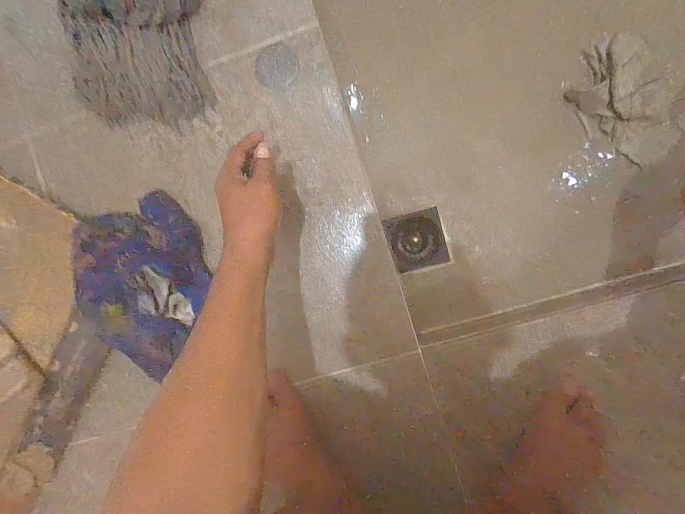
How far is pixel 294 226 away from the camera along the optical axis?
0.518 meters

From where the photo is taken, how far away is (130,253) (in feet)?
1.622

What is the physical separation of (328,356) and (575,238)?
452 mm

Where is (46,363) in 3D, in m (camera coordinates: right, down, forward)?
(-0.481, 0.174, 0.556)

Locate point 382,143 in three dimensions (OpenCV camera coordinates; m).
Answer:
(0.070, -0.196, 0.591)

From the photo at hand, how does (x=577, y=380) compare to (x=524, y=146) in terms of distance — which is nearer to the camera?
(x=577, y=380)

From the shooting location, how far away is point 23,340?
547 millimetres

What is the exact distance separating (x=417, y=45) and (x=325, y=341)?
1.709ft

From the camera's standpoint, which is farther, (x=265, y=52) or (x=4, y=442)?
(x=4, y=442)

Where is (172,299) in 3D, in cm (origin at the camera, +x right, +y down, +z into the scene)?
(-25.0, 6.3, 50.4)

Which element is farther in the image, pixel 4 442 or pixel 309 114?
pixel 4 442

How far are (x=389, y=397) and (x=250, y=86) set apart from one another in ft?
1.689

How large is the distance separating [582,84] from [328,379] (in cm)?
60.6

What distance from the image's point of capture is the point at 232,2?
0.512 metres

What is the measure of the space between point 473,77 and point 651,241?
388mm

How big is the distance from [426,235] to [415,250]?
0.108 feet

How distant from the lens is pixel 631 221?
0.553 metres

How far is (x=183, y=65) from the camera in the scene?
51.4cm

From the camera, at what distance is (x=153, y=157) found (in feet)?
1.791

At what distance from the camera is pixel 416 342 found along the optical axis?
515 mm

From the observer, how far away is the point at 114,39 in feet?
1.669
